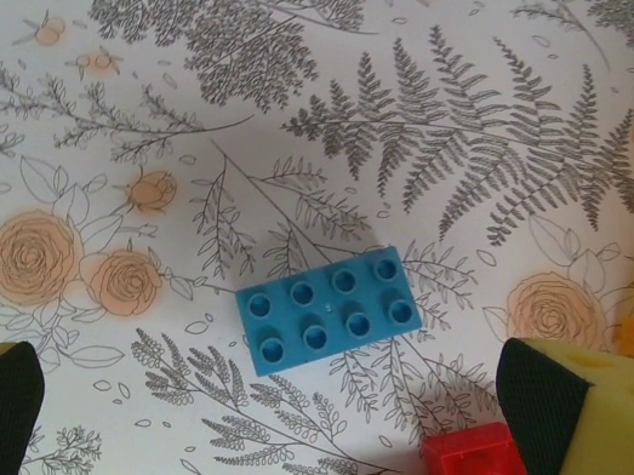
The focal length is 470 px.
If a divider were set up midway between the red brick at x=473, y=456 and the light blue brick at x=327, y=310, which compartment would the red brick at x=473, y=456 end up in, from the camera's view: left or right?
right
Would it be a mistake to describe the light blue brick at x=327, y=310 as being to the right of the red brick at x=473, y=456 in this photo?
yes
